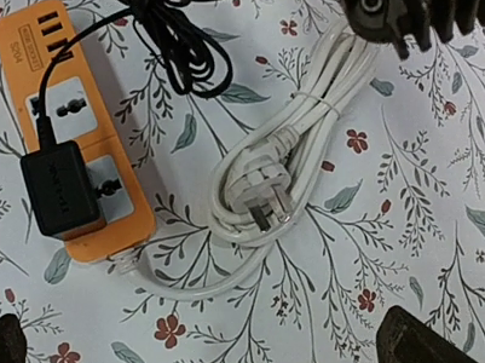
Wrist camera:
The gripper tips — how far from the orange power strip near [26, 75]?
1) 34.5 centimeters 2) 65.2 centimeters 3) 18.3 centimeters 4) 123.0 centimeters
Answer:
3) 18.3 centimeters
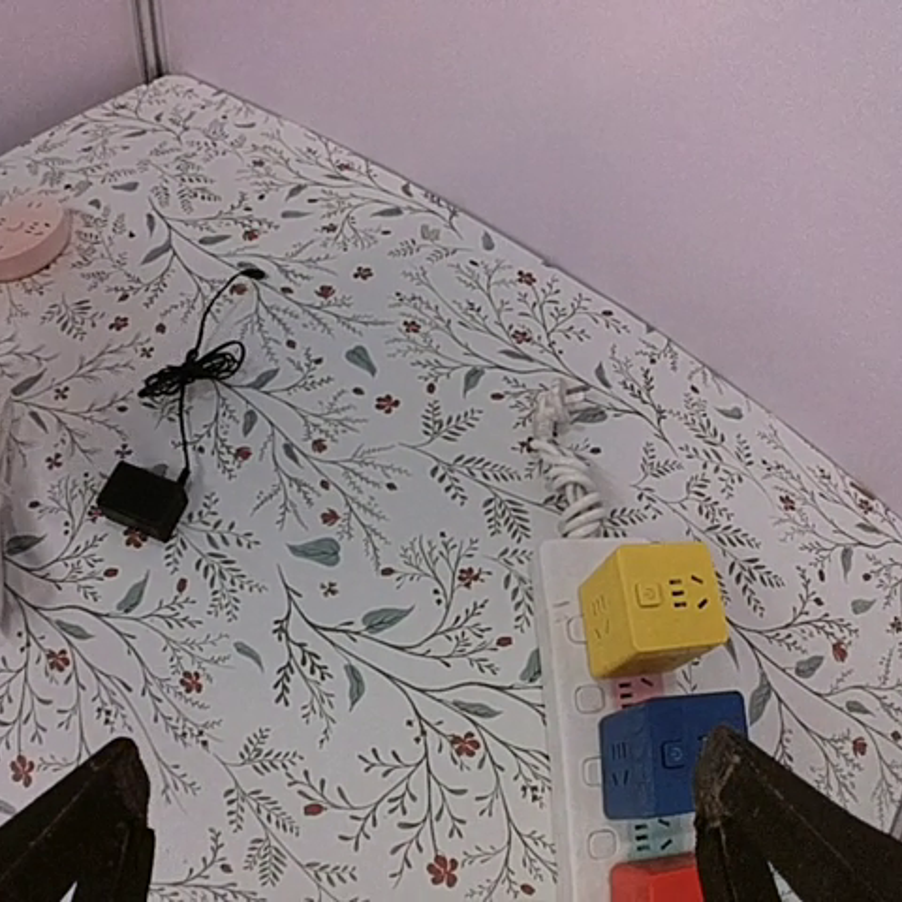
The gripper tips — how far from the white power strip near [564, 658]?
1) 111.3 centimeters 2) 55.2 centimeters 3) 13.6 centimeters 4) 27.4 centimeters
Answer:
4) 27.4 centimeters
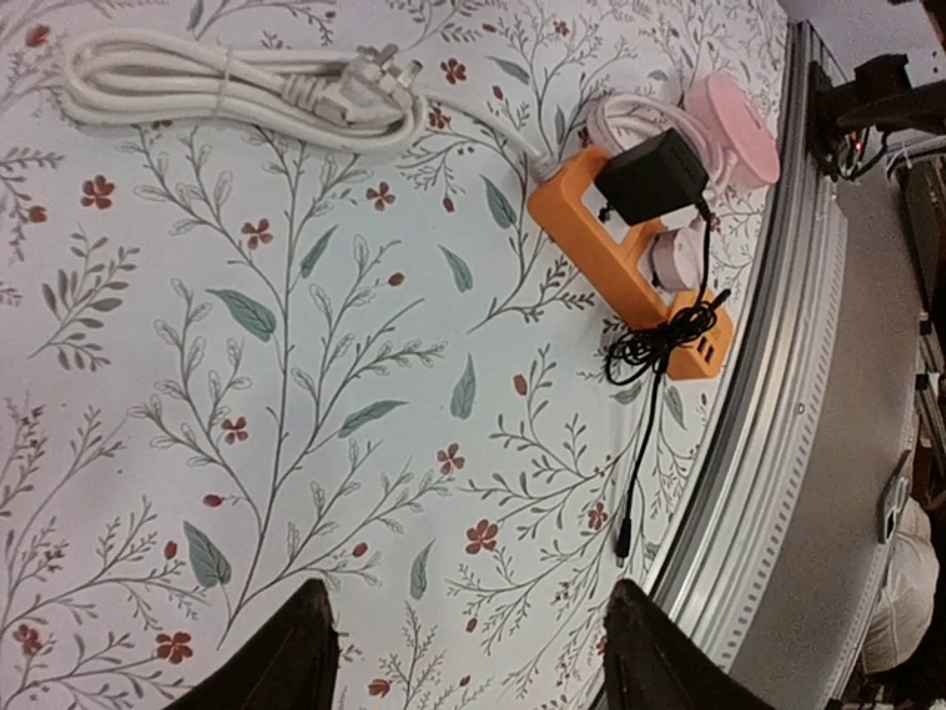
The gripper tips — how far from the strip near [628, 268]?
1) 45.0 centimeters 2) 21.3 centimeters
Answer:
2) 21.3 centimeters
